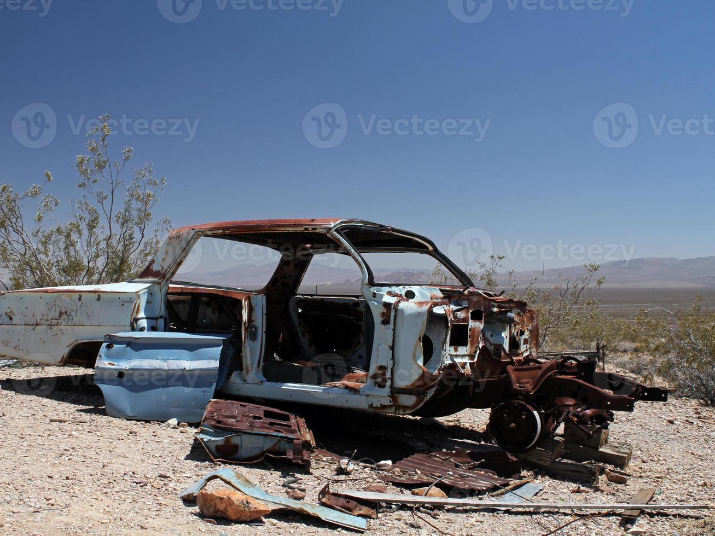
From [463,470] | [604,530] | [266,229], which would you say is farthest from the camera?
[266,229]

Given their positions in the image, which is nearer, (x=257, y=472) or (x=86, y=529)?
(x=86, y=529)

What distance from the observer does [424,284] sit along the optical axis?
17.4ft

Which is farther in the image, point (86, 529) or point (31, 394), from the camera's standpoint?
point (31, 394)

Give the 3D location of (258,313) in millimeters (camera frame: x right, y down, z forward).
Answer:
(-902, 417, 5325)

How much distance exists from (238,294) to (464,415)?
333 cm

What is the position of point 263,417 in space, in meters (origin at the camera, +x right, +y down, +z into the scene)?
(-0.77, 1.22, 4.79)

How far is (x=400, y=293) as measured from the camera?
483 cm

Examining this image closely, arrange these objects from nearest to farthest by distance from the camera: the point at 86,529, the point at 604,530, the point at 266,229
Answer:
the point at 86,529
the point at 604,530
the point at 266,229

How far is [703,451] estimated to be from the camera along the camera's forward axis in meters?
5.85

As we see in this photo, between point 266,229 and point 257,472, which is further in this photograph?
point 266,229

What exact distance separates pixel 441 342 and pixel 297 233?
237 cm

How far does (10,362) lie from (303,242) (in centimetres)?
513

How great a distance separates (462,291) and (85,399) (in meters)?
4.10

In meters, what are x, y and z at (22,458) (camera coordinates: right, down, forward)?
(-2.29, 1.30, 4.00)

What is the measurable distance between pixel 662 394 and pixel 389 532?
258cm

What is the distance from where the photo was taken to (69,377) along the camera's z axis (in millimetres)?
7251

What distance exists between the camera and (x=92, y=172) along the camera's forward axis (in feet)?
37.9

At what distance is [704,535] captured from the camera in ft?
12.0

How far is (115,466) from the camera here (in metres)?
4.03

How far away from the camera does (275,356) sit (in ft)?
22.7

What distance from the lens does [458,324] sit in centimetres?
478

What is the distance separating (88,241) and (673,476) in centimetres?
1044
